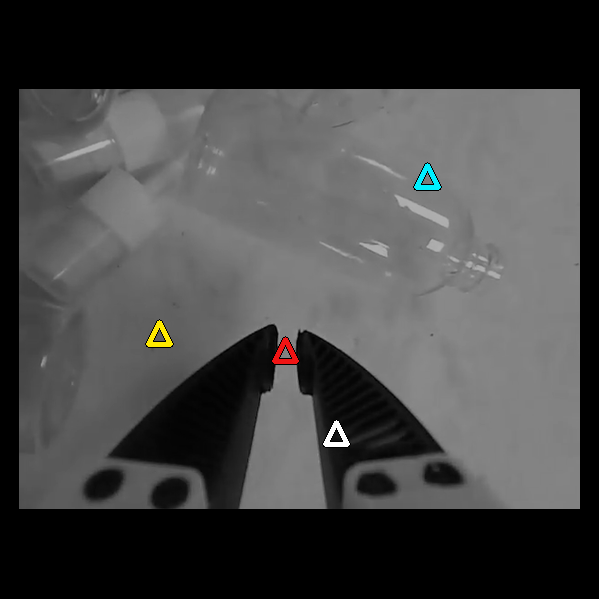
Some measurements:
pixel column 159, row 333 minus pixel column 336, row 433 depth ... 64 mm
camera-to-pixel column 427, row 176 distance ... 186 mm
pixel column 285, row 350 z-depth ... 166 mm
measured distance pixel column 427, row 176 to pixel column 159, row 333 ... 134 mm
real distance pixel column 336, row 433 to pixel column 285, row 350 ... 77 mm
